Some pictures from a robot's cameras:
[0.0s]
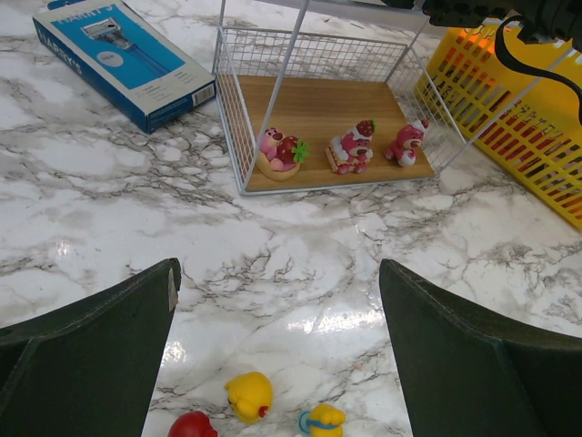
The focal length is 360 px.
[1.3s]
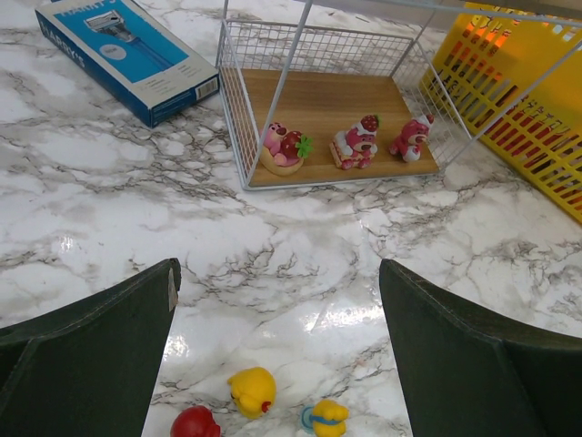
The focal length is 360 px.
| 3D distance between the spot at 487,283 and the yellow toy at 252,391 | 13.9 inches |
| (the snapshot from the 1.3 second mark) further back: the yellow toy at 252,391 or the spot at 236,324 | the spot at 236,324 |
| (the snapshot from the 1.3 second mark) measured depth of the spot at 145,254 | 14.0 inches |
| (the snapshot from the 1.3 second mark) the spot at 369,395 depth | 14.1 inches |
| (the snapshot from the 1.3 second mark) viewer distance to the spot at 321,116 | 19.7 inches |
